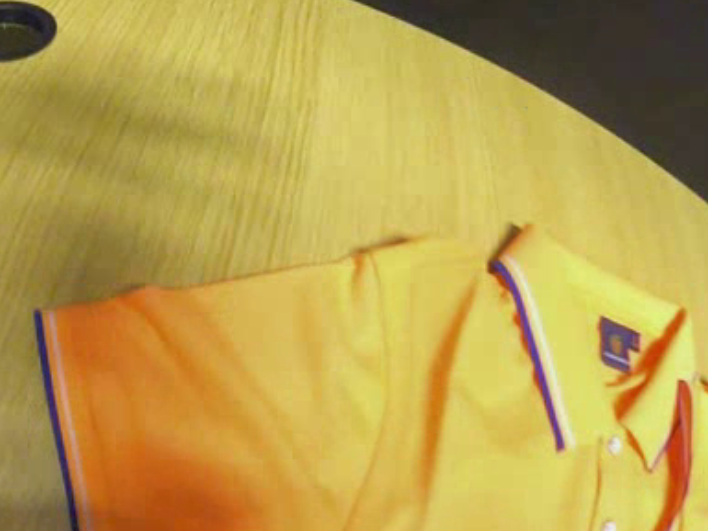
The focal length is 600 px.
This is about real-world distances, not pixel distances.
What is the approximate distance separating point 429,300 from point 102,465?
0.17 m

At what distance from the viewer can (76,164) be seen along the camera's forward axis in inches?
8.96

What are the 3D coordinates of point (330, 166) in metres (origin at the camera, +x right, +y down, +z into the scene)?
(-0.010, -0.056, 0.293)

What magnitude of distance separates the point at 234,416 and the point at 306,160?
14.8 cm

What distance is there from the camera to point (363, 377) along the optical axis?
24.1 centimetres

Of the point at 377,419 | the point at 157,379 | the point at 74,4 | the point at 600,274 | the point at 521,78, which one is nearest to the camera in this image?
the point at 157,379

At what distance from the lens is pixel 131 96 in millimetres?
260

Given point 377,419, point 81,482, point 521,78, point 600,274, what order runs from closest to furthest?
point 81,482
point 377,419
point 600,274
point 521,78

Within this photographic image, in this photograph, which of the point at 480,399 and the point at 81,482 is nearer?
the point at 81,482

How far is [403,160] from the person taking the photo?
1.058ft

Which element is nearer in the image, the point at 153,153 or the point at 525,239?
the point at 153,153

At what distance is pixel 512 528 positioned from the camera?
23.7 centimetres

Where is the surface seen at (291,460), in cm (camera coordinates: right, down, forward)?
(-2.1, 8.2, 20.8)

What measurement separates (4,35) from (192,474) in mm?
261

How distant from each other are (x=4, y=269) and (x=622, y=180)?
1.444 feet

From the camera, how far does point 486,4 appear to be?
1.203ft

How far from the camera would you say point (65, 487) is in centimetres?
16.4

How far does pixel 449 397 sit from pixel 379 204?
0.369 feet

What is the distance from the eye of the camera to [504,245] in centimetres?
33.0

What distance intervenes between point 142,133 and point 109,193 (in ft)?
0.14

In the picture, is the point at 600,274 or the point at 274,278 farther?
the point at 600,274

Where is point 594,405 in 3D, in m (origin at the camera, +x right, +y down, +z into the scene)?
(0.134, 0.076, 0.290)

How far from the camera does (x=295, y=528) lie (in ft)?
0.64
